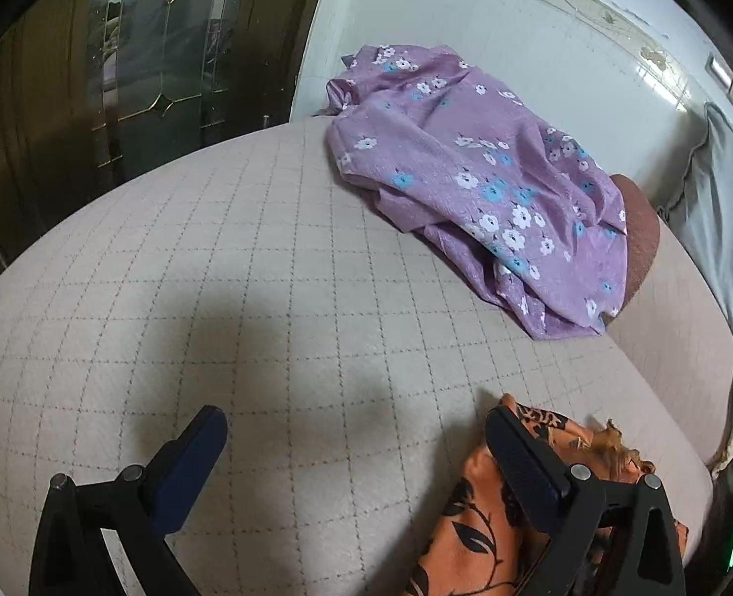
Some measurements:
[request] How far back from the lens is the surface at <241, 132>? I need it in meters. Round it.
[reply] 0.73m
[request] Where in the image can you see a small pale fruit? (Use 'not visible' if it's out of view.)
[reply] not visible
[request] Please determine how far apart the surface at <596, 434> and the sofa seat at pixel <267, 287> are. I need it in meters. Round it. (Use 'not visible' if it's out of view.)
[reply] 0.35m
